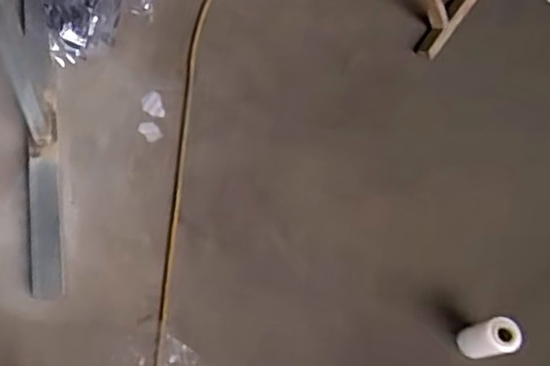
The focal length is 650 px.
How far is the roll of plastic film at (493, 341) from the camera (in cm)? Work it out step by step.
Edge pixels: (455, 345), (522, 333)
Actual size ~ 10.2 cm
Size in pixels = sqrt((522 - 455)**2 + (345 - 333)**2) = 68 px
Depth = focal length * actual size / size in pixels = 650 * 10.2 / 68 = 97.5 cm
